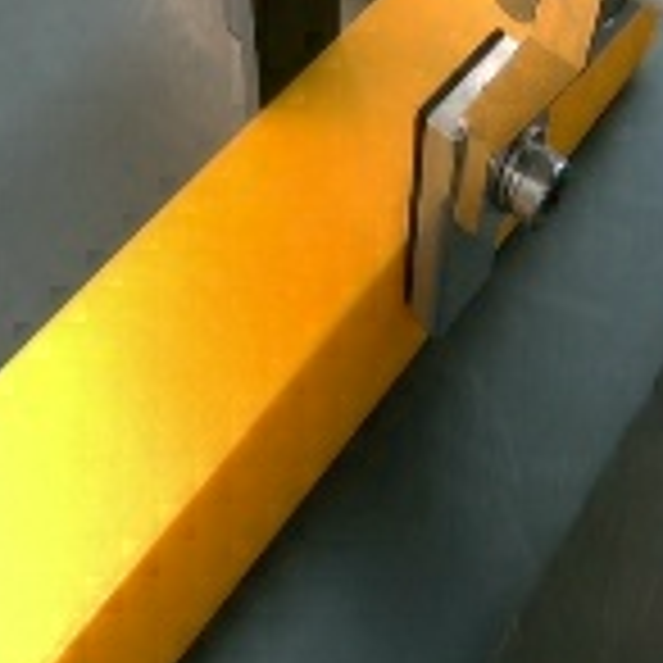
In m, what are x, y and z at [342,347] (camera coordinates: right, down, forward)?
(0.002, 0.002, 0.122)

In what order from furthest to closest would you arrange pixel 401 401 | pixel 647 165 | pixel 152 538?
1. pixel 647 165
2. pixel 401 401
3. pixel 152 538

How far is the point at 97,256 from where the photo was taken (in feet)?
0.587

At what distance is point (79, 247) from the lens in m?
0.181

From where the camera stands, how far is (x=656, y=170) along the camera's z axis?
0.608 ft

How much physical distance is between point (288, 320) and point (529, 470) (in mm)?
66

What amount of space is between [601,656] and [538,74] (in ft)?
0.227

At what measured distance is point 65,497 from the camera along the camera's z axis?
104 millimetres

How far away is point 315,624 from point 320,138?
2.80 inches

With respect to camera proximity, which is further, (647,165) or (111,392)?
(647,165)

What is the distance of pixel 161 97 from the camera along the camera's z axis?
20.1 cm

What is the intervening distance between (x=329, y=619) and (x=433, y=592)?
0.021 metres

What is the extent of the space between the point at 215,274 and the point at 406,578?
0.061m

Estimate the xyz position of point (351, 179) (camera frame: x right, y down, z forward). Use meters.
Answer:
(0.004, -0.020, 0.128)

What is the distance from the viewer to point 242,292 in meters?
0.119

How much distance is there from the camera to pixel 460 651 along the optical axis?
0.137 meters

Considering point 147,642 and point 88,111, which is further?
point 88,111

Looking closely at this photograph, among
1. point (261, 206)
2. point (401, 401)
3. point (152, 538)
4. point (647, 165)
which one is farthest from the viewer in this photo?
point (647, 165)

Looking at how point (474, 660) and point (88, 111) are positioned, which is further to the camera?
point (88, 111)

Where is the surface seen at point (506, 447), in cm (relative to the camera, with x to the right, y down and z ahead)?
(3.8, 1.9, 15.4)

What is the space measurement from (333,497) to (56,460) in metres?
0.063

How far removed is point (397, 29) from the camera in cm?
14.4

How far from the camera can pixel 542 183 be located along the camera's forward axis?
101 millimetres
